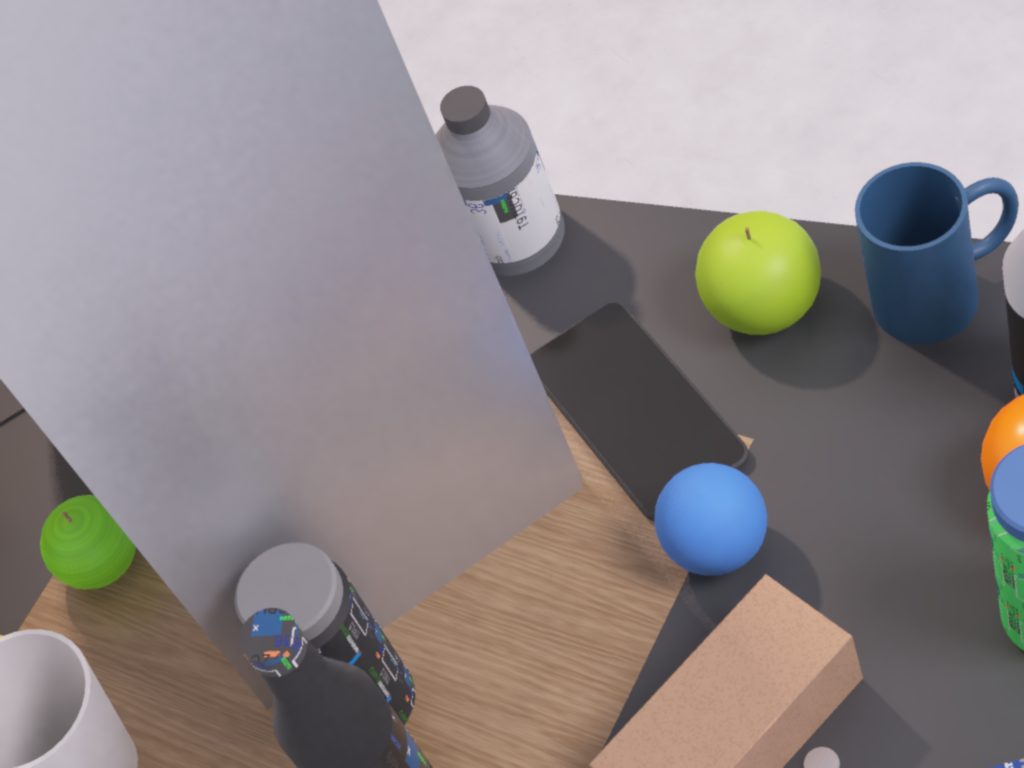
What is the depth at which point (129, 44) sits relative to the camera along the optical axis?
90.8 centimetres

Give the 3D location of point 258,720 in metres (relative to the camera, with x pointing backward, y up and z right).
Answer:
(-1.291, -0.206, -0.155)

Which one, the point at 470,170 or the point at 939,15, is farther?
the point at 939,15

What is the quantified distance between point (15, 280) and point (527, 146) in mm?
478

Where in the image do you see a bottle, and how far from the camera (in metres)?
(324, 702), 1.084 metres

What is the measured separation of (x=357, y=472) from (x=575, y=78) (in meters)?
1.264

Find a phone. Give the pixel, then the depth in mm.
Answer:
(633, 404), 1340 mm

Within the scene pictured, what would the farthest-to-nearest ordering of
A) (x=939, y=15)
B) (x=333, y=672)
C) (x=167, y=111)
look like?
(x=939, y=15) > (x=333, y=672) > (x=167, y=111)

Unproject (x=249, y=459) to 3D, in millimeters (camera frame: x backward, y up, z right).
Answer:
(-1130, -41, -141)

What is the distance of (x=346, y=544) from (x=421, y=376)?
4.92 inches

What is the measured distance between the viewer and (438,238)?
3.604 ft

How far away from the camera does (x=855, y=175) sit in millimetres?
2206

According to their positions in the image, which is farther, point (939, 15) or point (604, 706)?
point (939, 15)

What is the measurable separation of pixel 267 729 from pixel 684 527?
28.7cm

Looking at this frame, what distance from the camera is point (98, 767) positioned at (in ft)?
4.069

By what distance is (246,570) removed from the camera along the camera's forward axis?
116.8cm

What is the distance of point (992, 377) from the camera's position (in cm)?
129.6

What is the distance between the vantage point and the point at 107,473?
107.6 cm

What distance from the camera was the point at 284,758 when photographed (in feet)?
4.173
